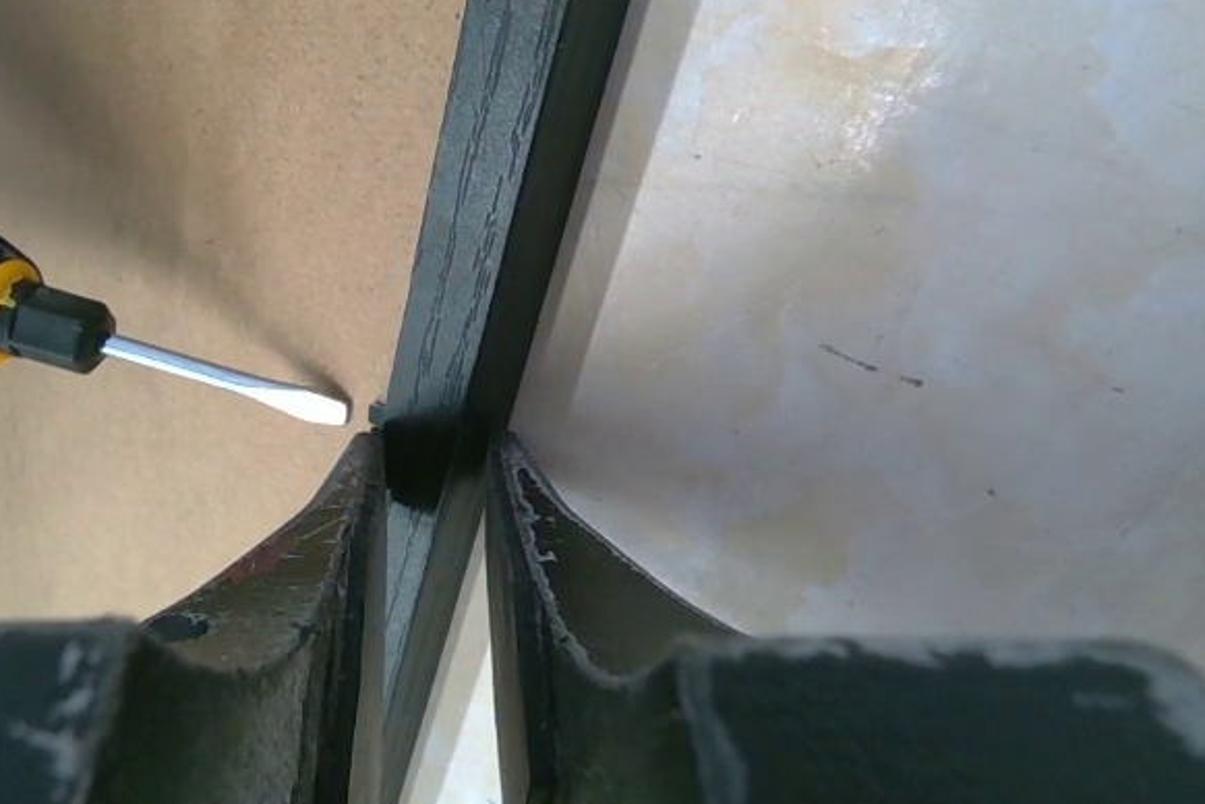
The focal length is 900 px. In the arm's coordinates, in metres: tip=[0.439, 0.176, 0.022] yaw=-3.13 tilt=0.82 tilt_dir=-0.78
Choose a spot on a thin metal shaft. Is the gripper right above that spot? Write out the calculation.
Thin metal shaft: pixel (319, 409)
Going straight down, the gripper lands at: (446, 450)
Offset right in the picture: about -0.027 m
Offset up in the picture: about 0.001 m
Picture right, in the arm's axes = (cos(yaw), sin(yaw)) = (cos(-3.13), sin(-3.13)) = (-1.000, -0.012)
Picture up, in the arm's axes = (-sin(yaw), cos(yaw)) = (0.012, -1.000)
Move = offset right * picture right + offset up * picture up = -0.027 * (-1.000, -0.012) + 0.001 * (0.012, -1.000) = (0.027, -0.001) m
New position = tip + move = (0.439, 0.176) + (0.027, -0.001) = (0.466, 0.175) m
Length of the move = sqrt(0.027^2 + (-0.001)^2) = 0.027 m
Lined up (within 0.02 m)? 0.027 >= 0.02, so no
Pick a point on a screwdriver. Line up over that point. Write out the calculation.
Screwdriver: pixel (46, 326)
Going straight down, the gripper lands at: (446, 450)
Offset right in the picture: about -0.062 m
Offset up in the picture: about 0.018 m
Picture right, in the arm's axes = (cos(yaw), sin(yaw)) = (cos(-3.13), sin(-3.13)) = (-1.000, -0.012)
Picture up, in the arm's axes = (-sin(yaw), cos(yaw)) = (0.012, -1.000)
Move = offset right * picture right + offset up * picture up = -0.062 * (-1.000, -0.012) + 0.018 * (0.012, -1.000) = (0.062, -0.017) m
New position = tip + move = (0.439, 0.176) + (0.062, -0.017) = (0.501, 0.159) m
Length of the move = sqrt(0.062^2 + (-0.017)^2) = 0.064 m
Lined up already (within 0.02 m)? 0.064 >= 0.02, so no
